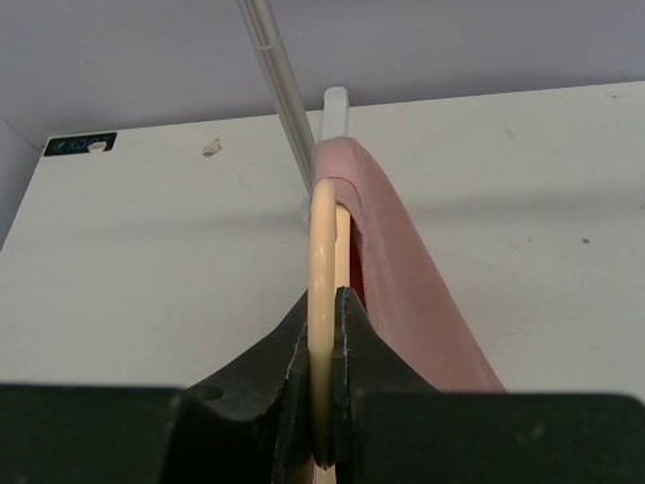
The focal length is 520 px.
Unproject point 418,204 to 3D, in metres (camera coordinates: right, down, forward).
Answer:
(0.110, -0.043, 0.588)

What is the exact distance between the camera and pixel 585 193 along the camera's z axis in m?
0.545

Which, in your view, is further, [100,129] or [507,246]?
[100,129]

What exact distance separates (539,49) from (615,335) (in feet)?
1.122

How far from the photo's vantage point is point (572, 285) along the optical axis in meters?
0.499

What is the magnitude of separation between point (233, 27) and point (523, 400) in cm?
64.6

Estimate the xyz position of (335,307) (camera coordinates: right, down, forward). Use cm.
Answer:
(0.3, 1.6, 12.4)

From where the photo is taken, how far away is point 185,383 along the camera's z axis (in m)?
0.543

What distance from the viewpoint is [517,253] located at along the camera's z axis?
0.530 metres

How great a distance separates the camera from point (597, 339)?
0.468 metres

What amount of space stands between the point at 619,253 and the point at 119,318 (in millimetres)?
542

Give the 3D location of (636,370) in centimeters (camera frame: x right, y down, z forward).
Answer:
(28.1, 11.5, 44.7)

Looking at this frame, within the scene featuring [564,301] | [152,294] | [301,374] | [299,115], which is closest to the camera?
[301,374]

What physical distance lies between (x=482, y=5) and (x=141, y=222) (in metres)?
0.478

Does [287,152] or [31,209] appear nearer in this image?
[287,152]

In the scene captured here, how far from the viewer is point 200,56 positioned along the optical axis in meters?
0.650

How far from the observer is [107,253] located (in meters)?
0.655

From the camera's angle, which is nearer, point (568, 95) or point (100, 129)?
point (568, 95)

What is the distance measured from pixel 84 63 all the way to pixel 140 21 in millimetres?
109

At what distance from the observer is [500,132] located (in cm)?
61.2

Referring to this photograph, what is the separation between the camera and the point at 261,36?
0.379m

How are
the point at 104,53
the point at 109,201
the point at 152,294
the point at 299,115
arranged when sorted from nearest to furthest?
the point at 299,115, the point at 152,294, the point at 104,53, the point at 109,201

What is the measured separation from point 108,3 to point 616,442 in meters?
0.682
